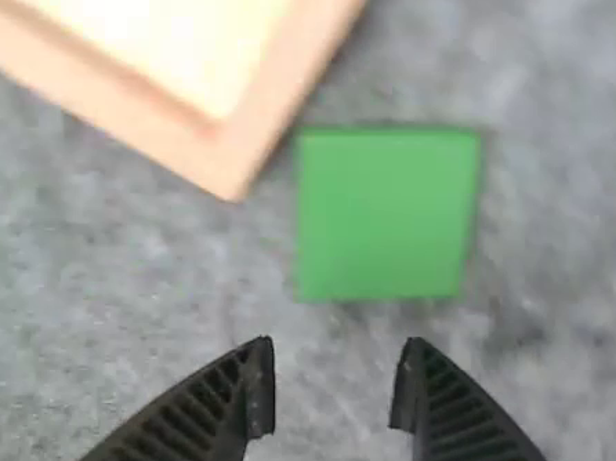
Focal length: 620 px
What's the green square located at (387, 210)'s width? Measure in cm. Digits only.
3.7
